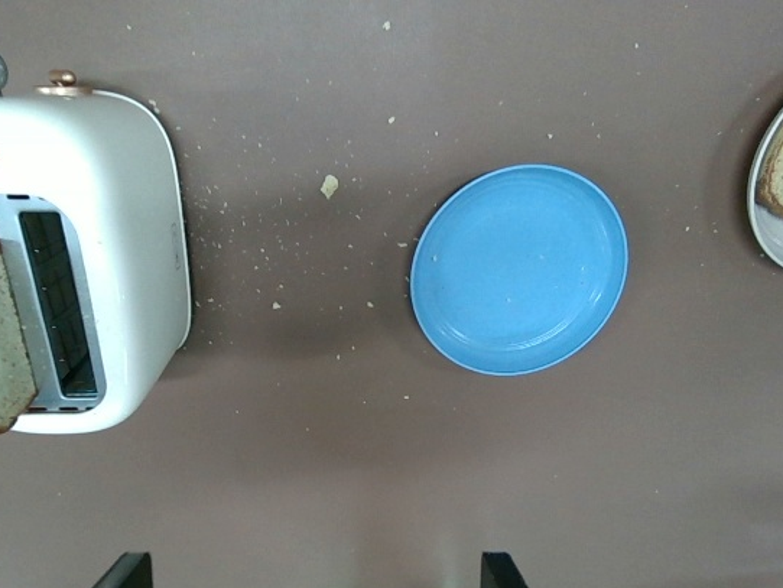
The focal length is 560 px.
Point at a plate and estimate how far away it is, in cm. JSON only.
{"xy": [520, 260], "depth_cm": 51.7}
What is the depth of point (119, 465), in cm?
60.5
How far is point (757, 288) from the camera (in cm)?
54.1
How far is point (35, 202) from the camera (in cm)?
33.2
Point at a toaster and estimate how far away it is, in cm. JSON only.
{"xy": [65, 165], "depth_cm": 32.3}
